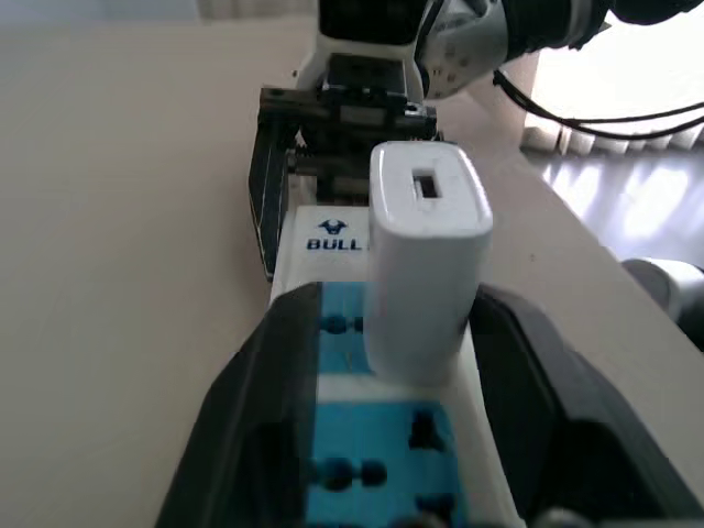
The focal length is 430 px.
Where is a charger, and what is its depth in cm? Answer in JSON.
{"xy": [422, 257], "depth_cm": 8.2}
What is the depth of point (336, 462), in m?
0.093
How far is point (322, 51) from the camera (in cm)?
18.6
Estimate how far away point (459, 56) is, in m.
0.252
